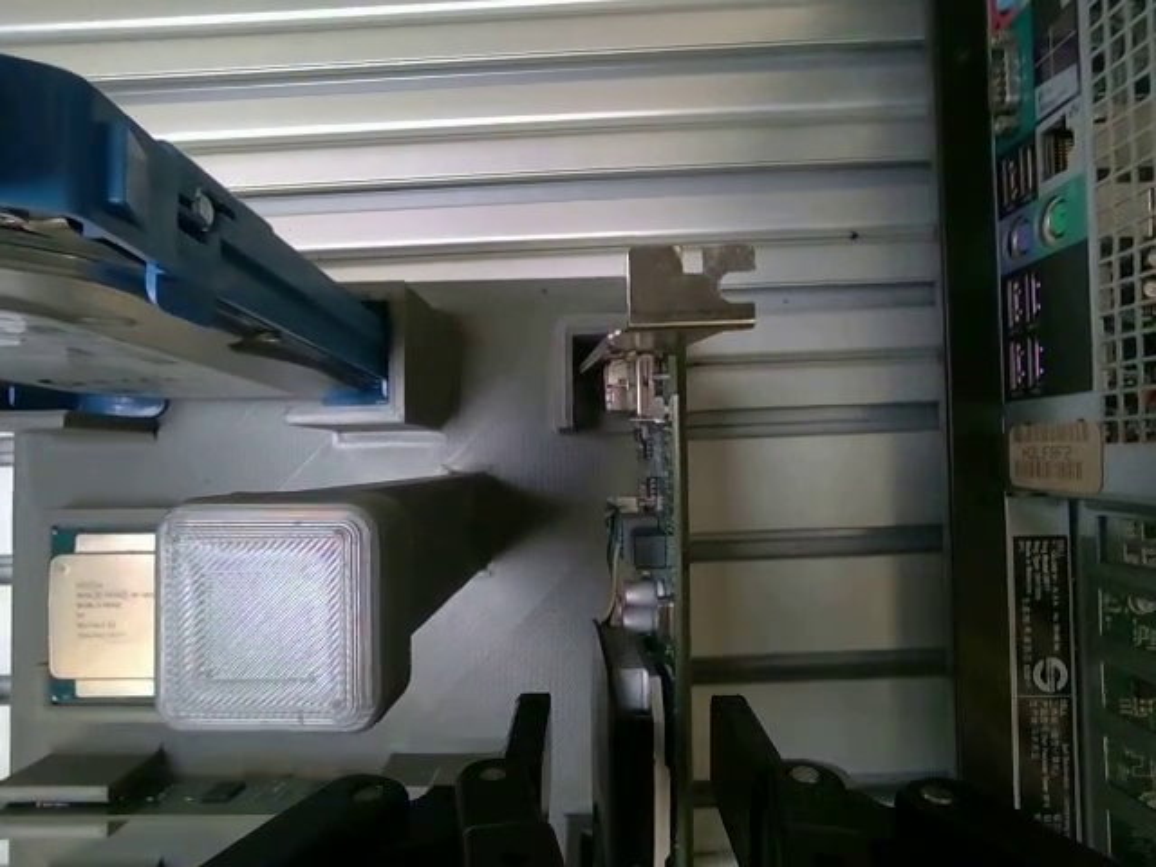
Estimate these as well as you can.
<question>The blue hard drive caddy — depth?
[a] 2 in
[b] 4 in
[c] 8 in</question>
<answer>b</answer>
